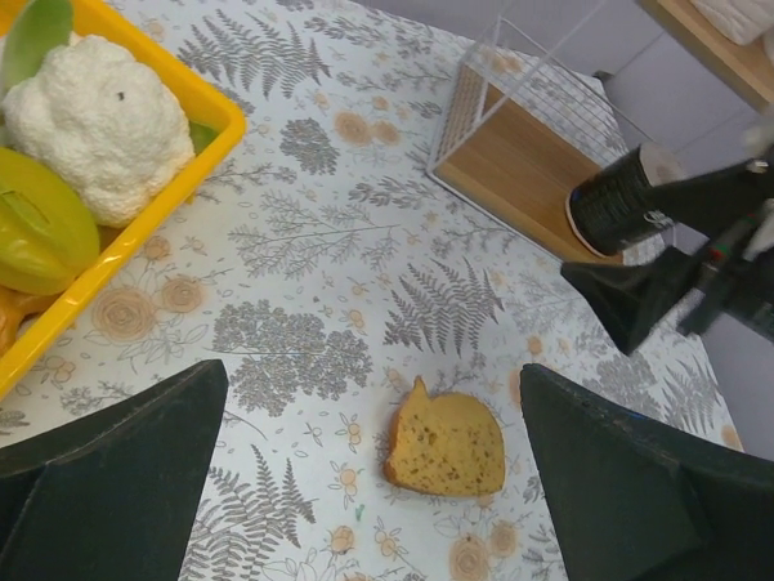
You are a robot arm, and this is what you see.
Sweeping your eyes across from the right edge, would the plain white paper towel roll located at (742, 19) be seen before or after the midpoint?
before
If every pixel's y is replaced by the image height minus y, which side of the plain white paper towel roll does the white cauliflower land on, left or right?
left
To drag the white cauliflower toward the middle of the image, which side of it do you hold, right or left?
right
